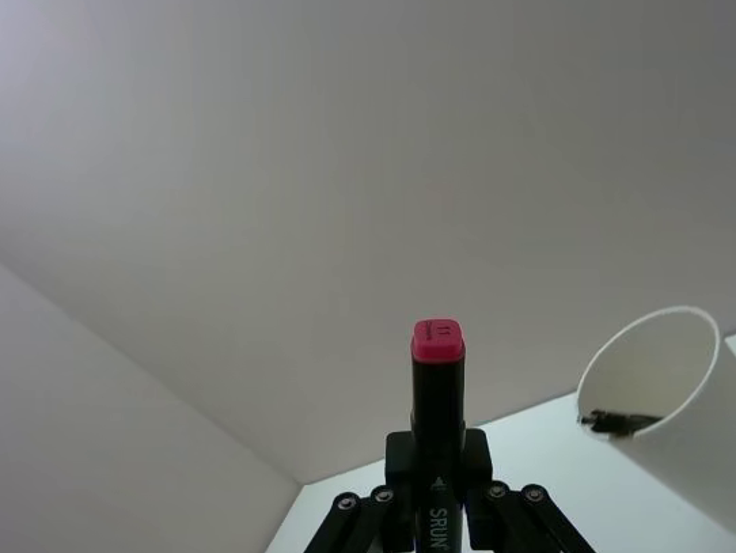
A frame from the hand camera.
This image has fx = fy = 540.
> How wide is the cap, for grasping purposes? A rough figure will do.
14mm
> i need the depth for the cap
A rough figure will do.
143mm
